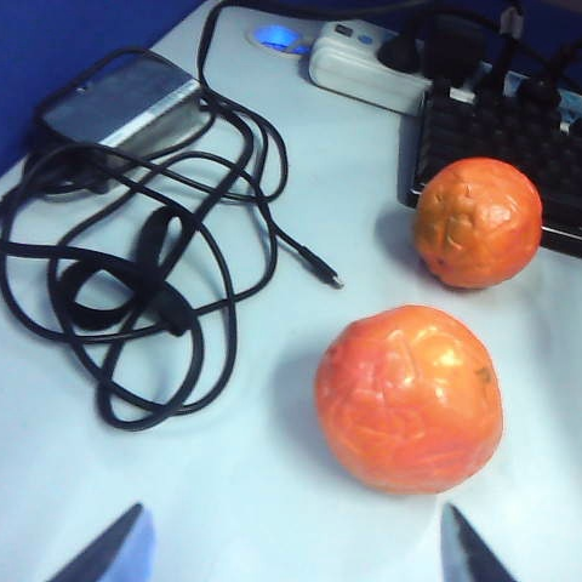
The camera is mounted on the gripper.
Direction check: does moving the black keyboard at pixel x=581, y=183 to the power adapter at pixel x=124, y=102 mean going left or right in the image? left
If the gripper moved straight forward, would it pass the white power strip at pixel x=363, y=56 at a distance of more than 0.6 inches? yep
To reach the black keyboard at pixel x=581, y=183, which vertical direction in the picture must the white power strip at pixel x=363, y=56 travel? down
Quick question: up or down in the image to get the gripper away from the power adapter at pixel x=124, y=102? down
